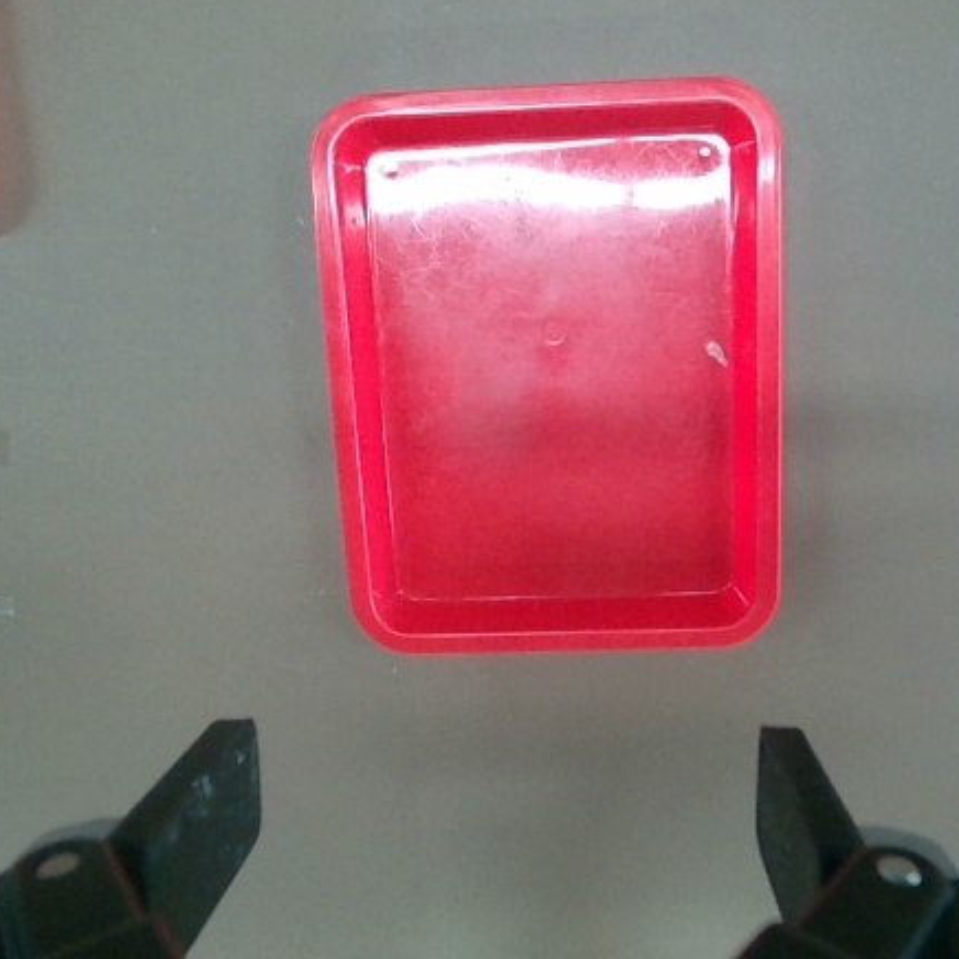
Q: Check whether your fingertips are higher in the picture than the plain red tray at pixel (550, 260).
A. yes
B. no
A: B.
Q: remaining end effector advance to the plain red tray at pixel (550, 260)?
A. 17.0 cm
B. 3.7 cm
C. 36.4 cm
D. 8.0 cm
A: C.
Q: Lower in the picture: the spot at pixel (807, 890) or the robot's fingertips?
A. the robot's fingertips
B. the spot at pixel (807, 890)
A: B.
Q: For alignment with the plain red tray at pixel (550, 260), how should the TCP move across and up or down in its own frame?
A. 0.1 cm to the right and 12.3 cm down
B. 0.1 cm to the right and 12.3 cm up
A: B.
